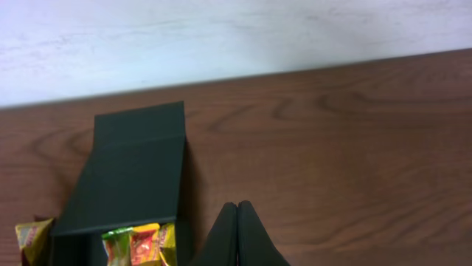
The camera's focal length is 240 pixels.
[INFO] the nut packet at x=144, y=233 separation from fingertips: 36.0 cm
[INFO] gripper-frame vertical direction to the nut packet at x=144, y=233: down
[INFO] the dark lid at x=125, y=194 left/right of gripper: left
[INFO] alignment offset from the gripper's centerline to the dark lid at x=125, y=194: left 18.3 cm, down 19.1 cm
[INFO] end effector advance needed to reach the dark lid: 24.7 cm
